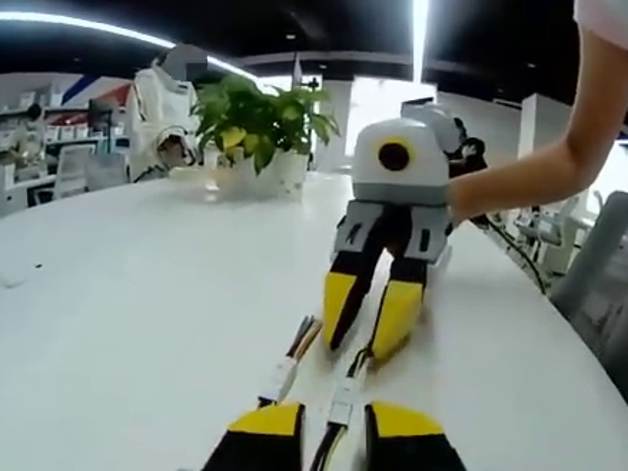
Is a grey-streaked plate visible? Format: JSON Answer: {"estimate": false}
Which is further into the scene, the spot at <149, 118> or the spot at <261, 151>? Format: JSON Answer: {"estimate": "spot at <149, 118>"}
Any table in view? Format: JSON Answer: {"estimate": true}
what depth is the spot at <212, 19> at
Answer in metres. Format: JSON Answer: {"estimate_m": 3.30}
